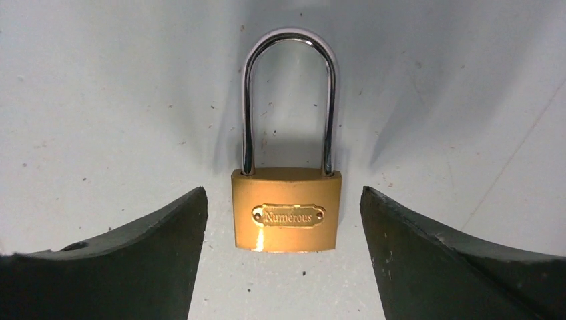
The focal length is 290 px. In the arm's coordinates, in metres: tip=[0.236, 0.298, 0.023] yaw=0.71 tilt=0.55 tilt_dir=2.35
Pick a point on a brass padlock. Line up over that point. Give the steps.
Brass padlock: pixel (286, 198)
Spot straight below the gripper: (284, 194)
Offset right in the image ~ 0.001 m
Offset up in the image ~ -0.001 m
Image right, in the arm's axes = (cos(yaw), sin(yaw)) = (cos(0.71), sin(0.71)) = (0.758, 0.652)
Image up, in the arm's axes = (-sin(yaw), cos(yaw)) = (-0.652, 0.758)
Move = offset right * image right + offset up * image up = 0.001 * (0.758, 0.652) + (-0.001) * (-0.652, 0.758) = (0.001, 0.000) m
Goal = tip + move = (0.236, 0.298) + (0.001, 0.000) = (0.237, 0.298) m
Distance to move = sqrt(0.001**2 + 0.000**2) = 0.001 m
Lined up to begin with (within 0.02 m)? 0.001 < 0.02, so yes
